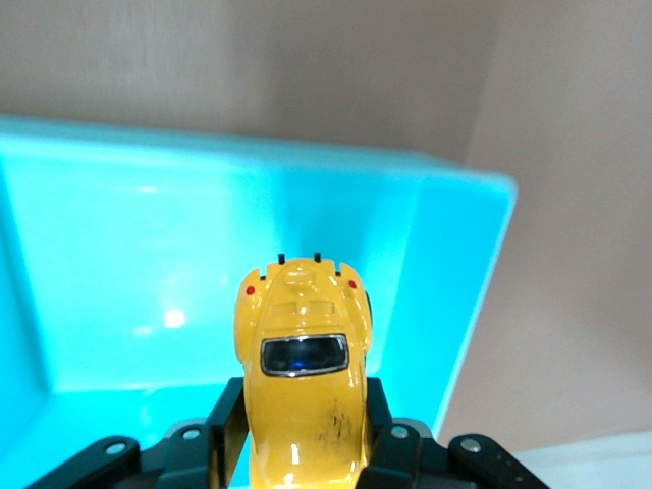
the yellow beetle car camera distance = 13.0 centimeters.
